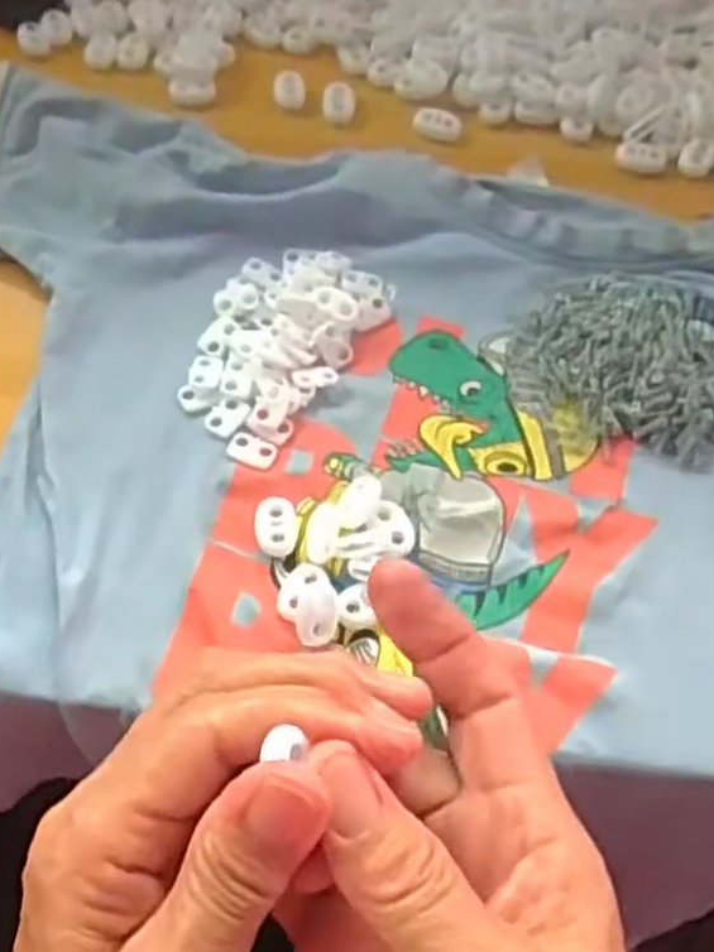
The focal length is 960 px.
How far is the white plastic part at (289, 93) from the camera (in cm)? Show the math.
Endpoints: (289, 70), (289, 111)
True span ≈ 2.0 cm
Apparent span = 111 - 70 = 41 px
Depth = focal length × true span / apparent span = 960 × 2.0 / 41 = 46.8 cm
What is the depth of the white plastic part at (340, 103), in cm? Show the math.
Endpoints: (338, 81), (338, 124)
True span ≈ 2.1 cm
Apparent span = 124 - 81 = 43 px
Depth = focal length × true span / apparent span = 960 × 2.1 / 43 = 46.9 cm
